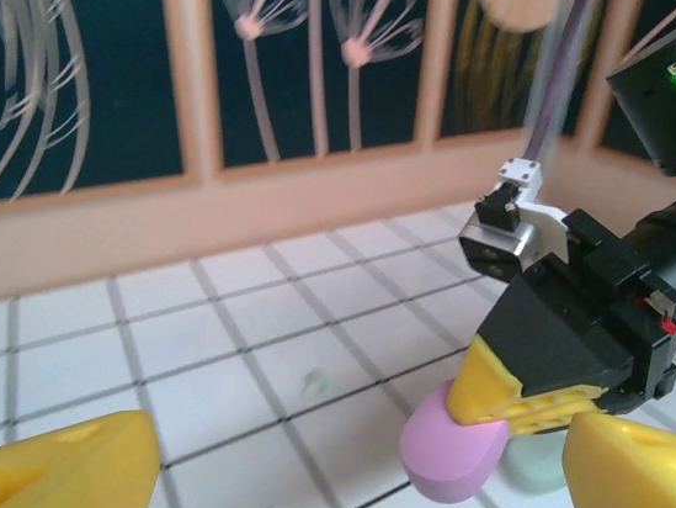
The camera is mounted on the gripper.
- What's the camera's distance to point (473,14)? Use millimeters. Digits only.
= 704
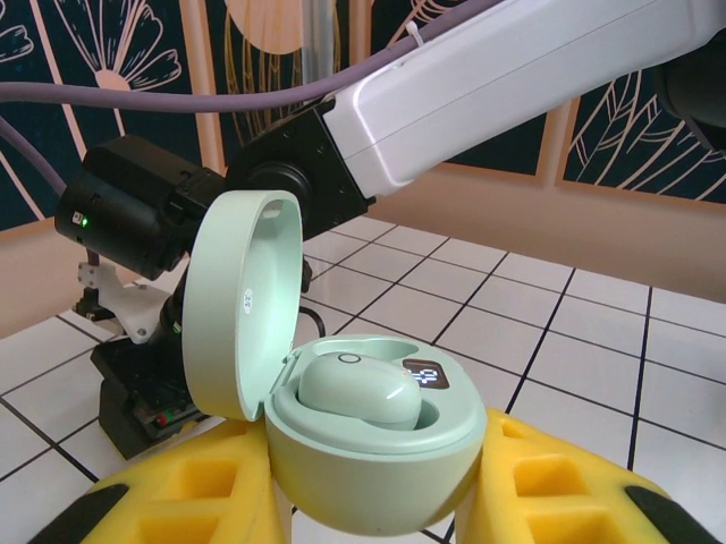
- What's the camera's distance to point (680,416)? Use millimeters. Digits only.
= 401
